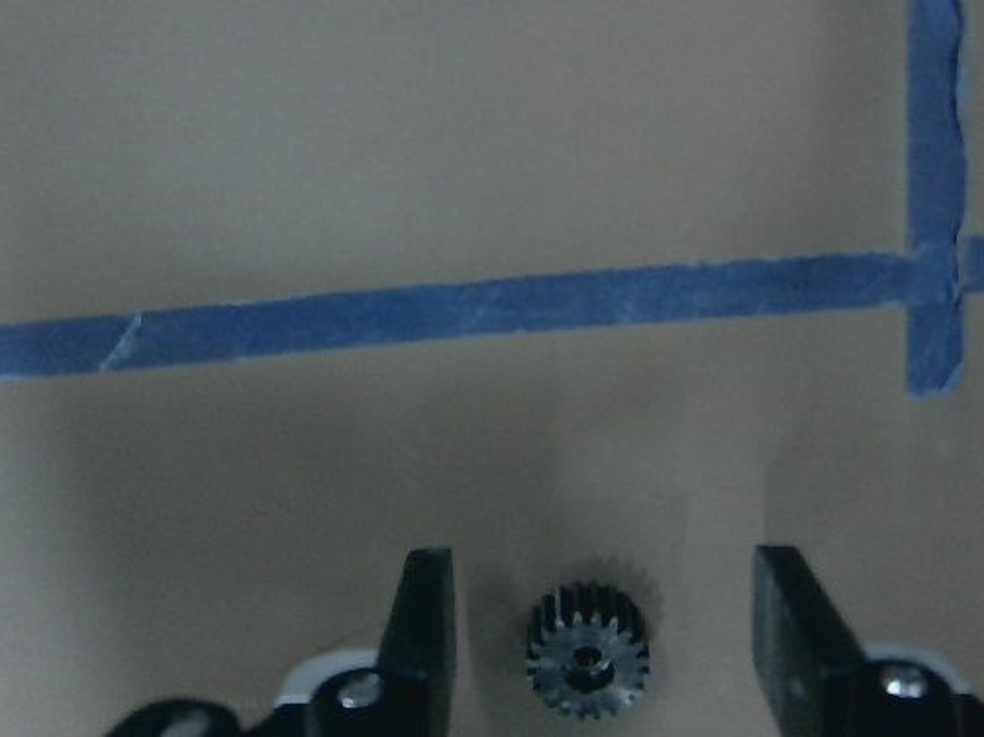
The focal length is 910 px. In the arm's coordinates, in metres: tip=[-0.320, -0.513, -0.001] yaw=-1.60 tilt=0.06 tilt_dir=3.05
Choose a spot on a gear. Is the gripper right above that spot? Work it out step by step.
Gear: pixel (589, 651)
Spot straight below the gripper: (599, 580)
Offset right in the picture ≈ -0.002 m
Offset up in the picture ≈ -0.013 m
Picture right, in the arm's axes = (cos(yaw), sin(yaw)) = (cos(-1.60), sin(-1.60)) = (-0.029, -1.000)
Picture up, in the arm's axes = (-sin(yaw), cos(yaw)) = (1.000, -0.029)
Move = offset right × picture right + offset up × picture up = -0.002 × (-0.029, -1.000) + (-0.013) × (1.000, -0.029) = (-0.013, 0.002) m
Target = tip + move = (-0.320, -0.513) + (-0.013, 0.002) = (-0.333, -0.511) m
Length of the move = √((-0.013)² + 0.002²) = 0.013 m
Lined up (within 0.02 m)? 0.013 < 0.02, so yes
